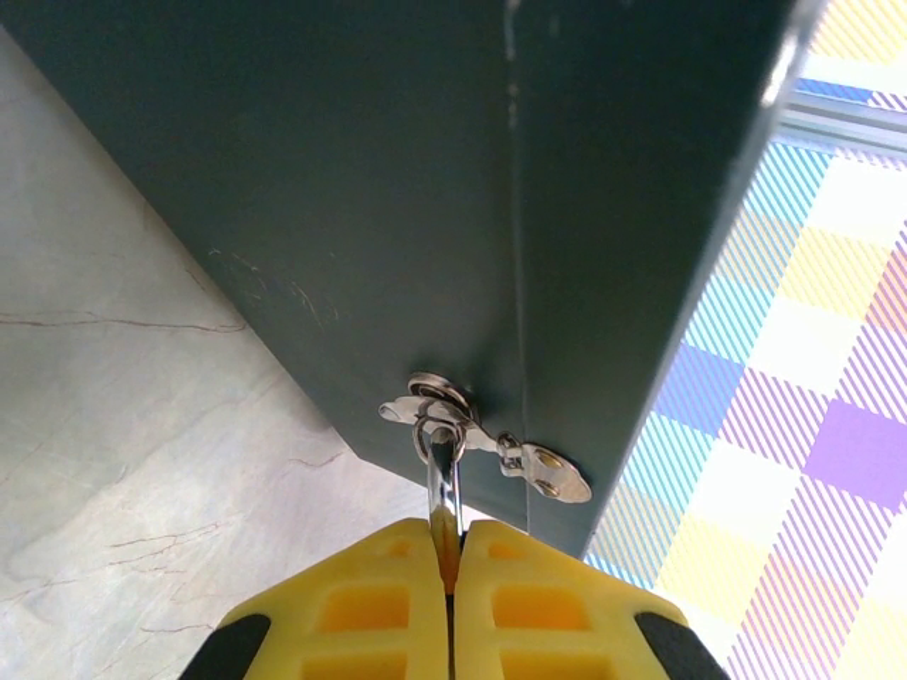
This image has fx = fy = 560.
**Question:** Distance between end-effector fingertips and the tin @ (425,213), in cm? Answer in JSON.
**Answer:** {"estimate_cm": 6.0}

